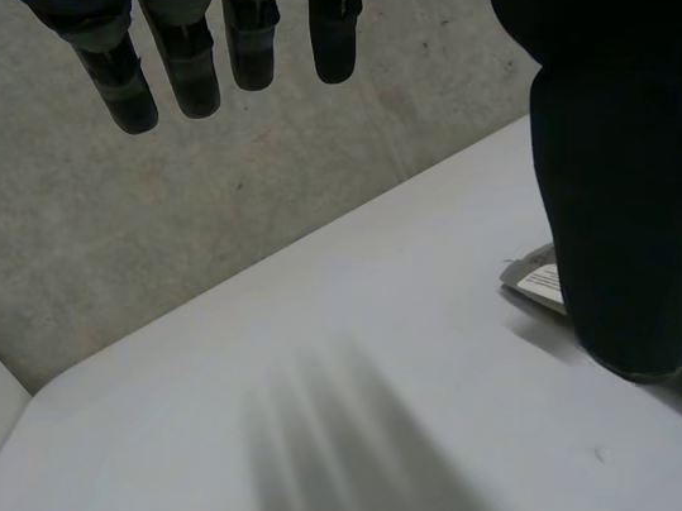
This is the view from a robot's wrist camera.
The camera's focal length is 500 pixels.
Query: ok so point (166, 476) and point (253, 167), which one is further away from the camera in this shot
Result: point (253, 167)
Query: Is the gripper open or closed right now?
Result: Open, fingers extended.
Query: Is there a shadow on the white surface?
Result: Yes, there are blurry finger-like shadows on it.
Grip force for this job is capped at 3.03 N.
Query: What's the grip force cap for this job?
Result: The grip force cap is 3.03 N.
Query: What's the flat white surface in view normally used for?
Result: It looks like a tabletop, normally used for setting things down and working on.
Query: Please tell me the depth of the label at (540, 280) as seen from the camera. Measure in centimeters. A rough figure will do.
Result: approximately 31 cm
